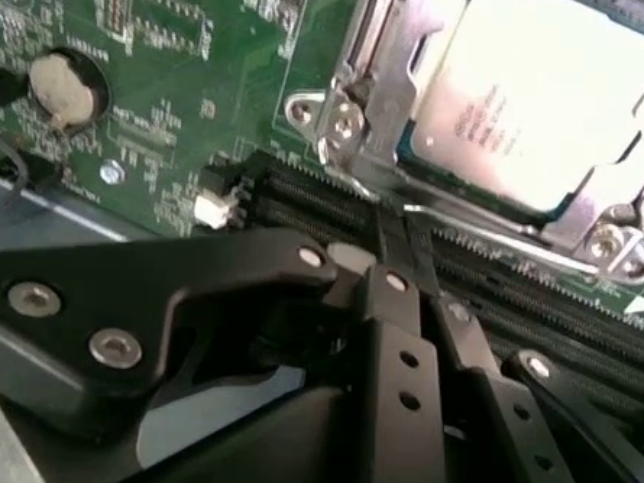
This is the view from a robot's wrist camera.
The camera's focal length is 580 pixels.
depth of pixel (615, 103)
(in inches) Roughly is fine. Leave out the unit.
5

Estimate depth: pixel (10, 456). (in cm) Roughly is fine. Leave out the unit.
7

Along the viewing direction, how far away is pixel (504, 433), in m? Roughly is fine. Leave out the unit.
0.08

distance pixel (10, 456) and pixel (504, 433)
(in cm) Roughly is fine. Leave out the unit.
7

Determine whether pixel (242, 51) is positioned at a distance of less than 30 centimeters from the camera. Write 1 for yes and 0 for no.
1

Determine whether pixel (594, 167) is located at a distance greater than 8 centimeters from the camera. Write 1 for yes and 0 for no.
1

